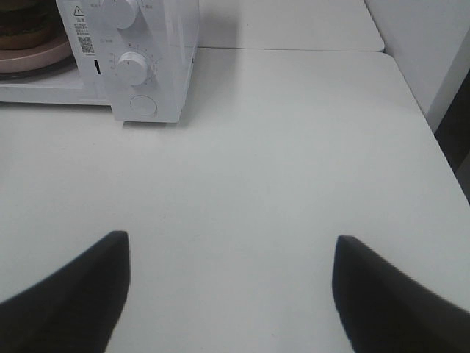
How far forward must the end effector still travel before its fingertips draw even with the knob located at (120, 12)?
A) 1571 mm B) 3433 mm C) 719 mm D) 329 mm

D

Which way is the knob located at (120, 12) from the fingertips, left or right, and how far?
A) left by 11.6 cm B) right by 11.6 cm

A

